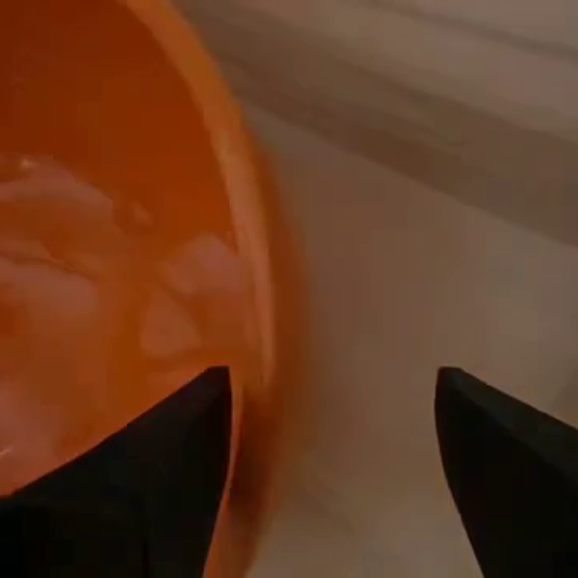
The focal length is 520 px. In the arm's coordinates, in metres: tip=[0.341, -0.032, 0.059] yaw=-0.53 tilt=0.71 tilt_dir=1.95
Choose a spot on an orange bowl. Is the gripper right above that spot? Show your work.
Orange bowl: at (36, 265)
Going straight down, the gripper lands at: (429, 360)
Gap right in the image ≈ -0.145 m
Gap up in the image ≈ 0.033 m
Image right, in the arm's axes = (cos(yaw), sin(yaw)) = (cos(-0.53), sin(-0.53)) = (0.863, -0.506)
Image up, in the arm's axes = (-sin(yaw), cos(yaw)) = (0.506, 0.863)
Move = gap right × image right + gap up × image up = -0.145 × (0.863, -0.506) + 0.033 × (0.506, 0.863) = (-0.108, 0.102) m
Goal = tip + move = (0.341, -0.032) + (-0.108, 0.102) = (0.233, 0.070) m
Distance to move = √((-0.108)² + 0.102²) = 0.149 m
Lined up (within 0.02 m)? 0.149 ≥ 0.02, so no
